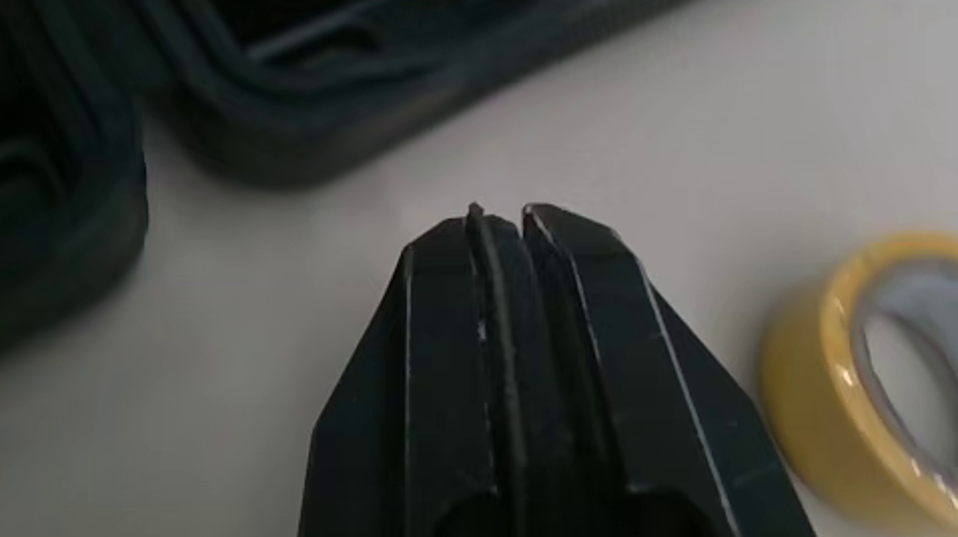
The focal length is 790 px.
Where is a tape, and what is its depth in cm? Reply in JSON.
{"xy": [916, 377], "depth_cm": 14.0}
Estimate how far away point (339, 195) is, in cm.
13.4
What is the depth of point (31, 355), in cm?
11.2
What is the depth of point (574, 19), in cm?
13.7
